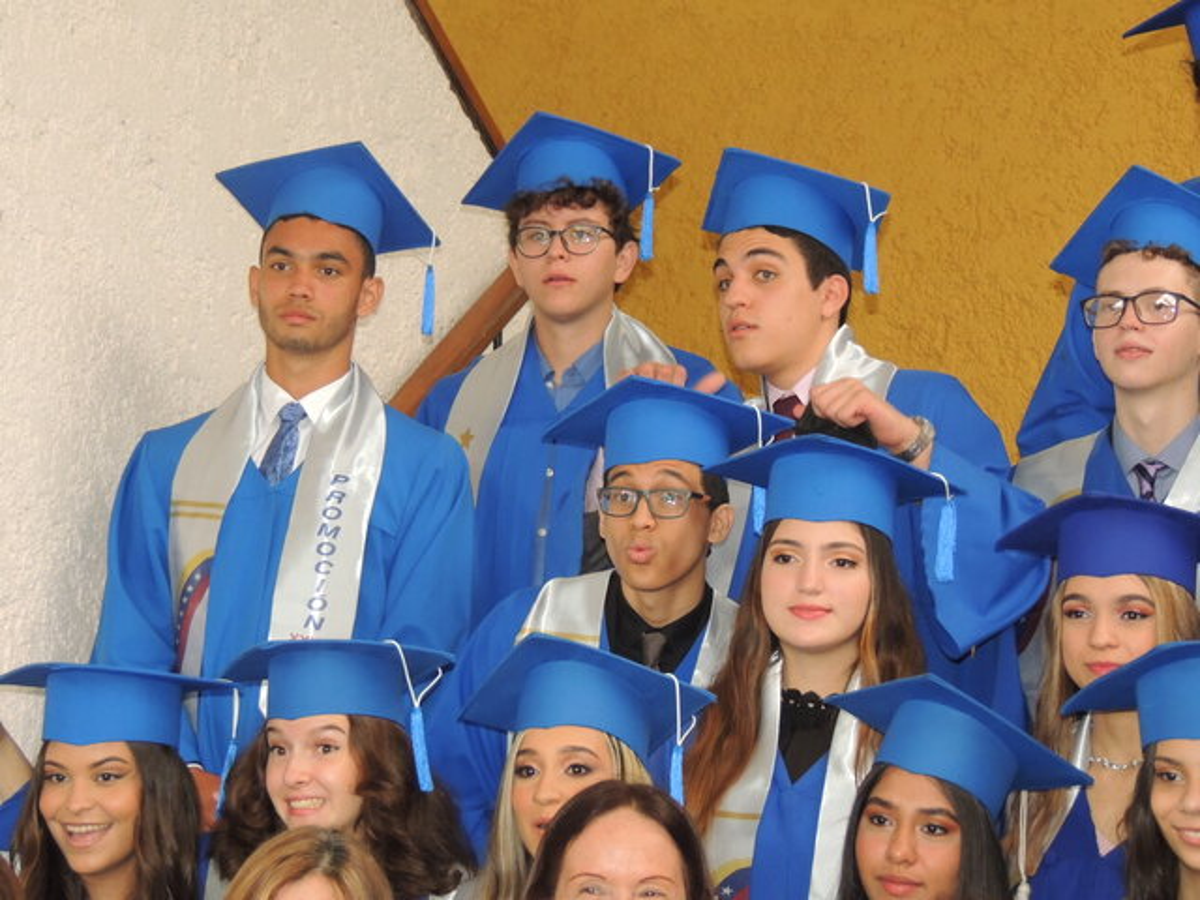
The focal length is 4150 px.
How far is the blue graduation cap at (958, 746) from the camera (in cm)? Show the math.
Edges: (828, 698), (1088, 782)
Actual span ~ 31.0 cm
Span in pixels = sqrt((1088 - 828)**2 + (782 - 698)**2) = 273 px
Distance = focal length * actual span / span in pixels = 4150 * 31.0 / 273 = 471.2 cm
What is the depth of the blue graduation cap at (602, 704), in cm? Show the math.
Edges: (486, 678), (693, 726)
Actual span ~ 25.0 cm
Span in pixels = sqrt((693 - 486)**2 + (726 - 678)**2) = 212 px
Distance = focal length * actual span / span in pixels = 4150 * 25.0 / 212 = 489.4 cm
